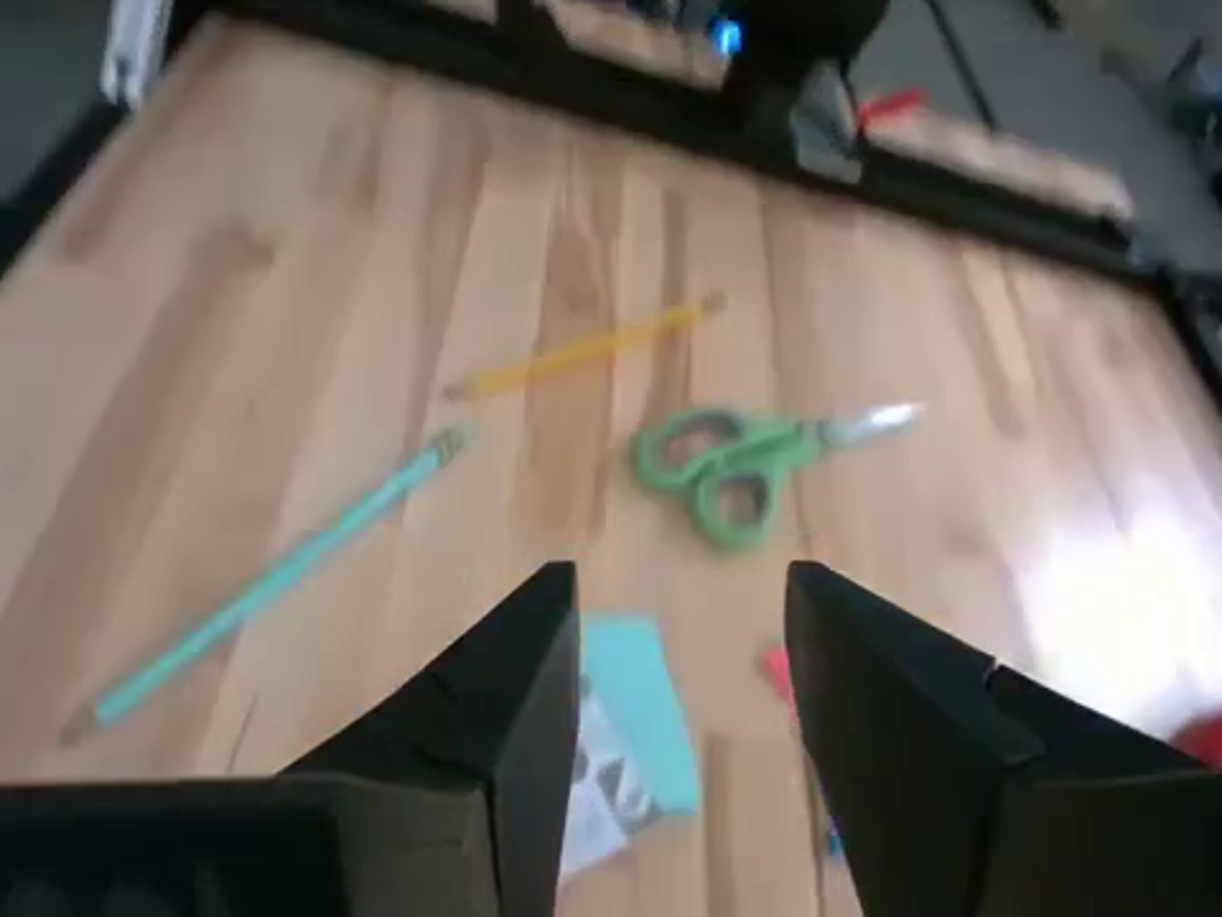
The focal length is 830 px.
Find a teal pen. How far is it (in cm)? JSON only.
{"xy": [367, 508], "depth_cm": 33.9}
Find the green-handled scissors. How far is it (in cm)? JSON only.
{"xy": [742, 449], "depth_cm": 41.2}
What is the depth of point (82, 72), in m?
0.479
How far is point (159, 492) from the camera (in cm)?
31.8
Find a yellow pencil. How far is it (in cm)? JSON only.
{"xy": [487, 383], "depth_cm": 40.1}
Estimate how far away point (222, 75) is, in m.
0.484
